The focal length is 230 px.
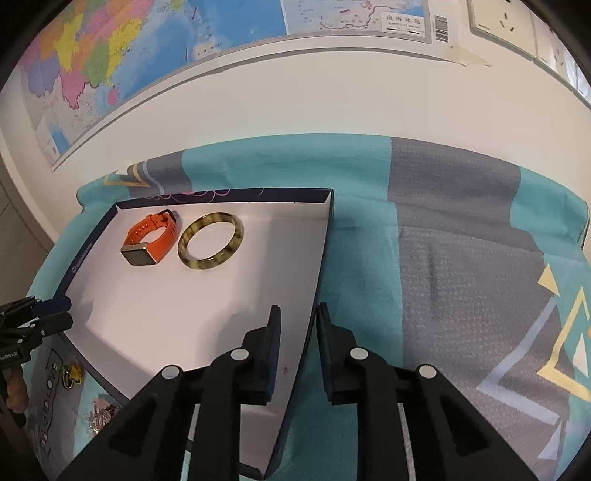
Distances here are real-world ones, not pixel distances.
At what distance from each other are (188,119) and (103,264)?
8.30 inches

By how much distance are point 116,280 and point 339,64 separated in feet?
1.02

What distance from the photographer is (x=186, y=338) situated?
0.458 ft

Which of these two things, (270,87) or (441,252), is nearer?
(441,252)

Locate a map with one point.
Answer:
[111, 56]

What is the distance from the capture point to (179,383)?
6.2cm

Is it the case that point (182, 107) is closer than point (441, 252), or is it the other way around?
point (441, 252)

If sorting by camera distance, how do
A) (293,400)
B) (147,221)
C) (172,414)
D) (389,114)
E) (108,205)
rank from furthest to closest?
(108,205) > (147,221) > (389,114) > (293,400) > (172,414)

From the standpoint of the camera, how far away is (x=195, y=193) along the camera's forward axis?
20.1cm

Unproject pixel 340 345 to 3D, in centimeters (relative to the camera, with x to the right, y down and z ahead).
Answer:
(1.8, 3.6, 8.7)

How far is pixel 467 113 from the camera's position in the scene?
0.15 metres

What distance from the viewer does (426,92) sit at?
0.15 meters

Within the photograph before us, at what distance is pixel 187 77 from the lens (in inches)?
7.05

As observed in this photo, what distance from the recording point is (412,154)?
0.620 feet

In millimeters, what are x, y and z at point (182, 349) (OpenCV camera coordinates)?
(-80, 65, 134)

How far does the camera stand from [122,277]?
0.19 meters

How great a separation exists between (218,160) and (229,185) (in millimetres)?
36

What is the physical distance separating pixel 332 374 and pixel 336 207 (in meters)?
0.15
